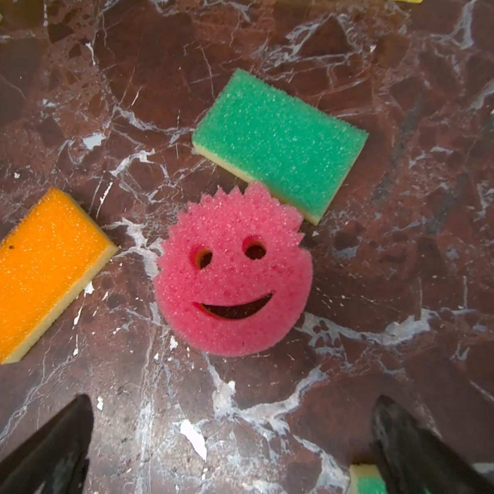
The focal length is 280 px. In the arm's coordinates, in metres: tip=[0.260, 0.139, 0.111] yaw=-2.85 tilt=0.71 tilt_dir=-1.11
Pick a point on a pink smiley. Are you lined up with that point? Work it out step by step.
Pink smiley: at (230, 273)
Going straight down, the gripper lands at: (252, 362)
Error right in the image ≈ -0.011 m
Error up in the image ≈ 0.054 m
Image right, in the arm's axes = (cos(yaw), sin(yaw)) = (cos(-2.85), sin(-2.85)) = (-0.958, -0.287)
Image up, in the arm's axes = (-sin(yaw), cos(yaw)) = (0.287, -0.958)
Move = error right × image right + error up × image up = -0.011 × (-0.958, -0.287) + 0.054 × (0.287, -0.958) = (0.026, -0.049) m
Goal = tip + move = (0.260, 0.139) + (0.026, -0.049) = (0.286, 0.090) m
Distance to move = √(0.026² + (-0.049)²) = 0.055 m
Lined up (within 0.02 m)? 0.055 ≥ 0.02, so no
